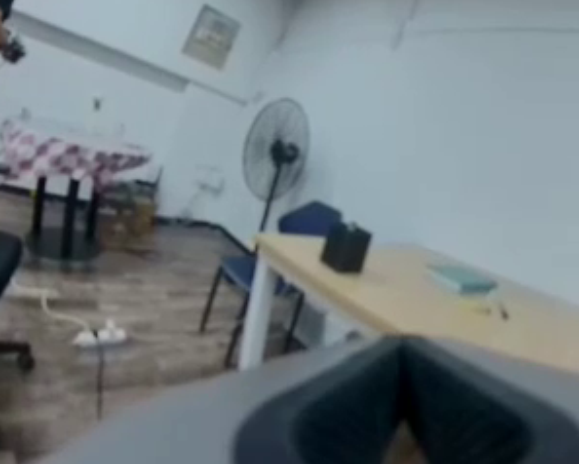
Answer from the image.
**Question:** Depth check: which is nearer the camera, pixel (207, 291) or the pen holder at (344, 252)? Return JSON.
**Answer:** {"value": "pen holder at (344, 252)"}

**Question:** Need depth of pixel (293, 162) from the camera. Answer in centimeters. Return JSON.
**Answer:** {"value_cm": 222.6}

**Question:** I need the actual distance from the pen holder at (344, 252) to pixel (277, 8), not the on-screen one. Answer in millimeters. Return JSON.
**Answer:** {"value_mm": 3343}

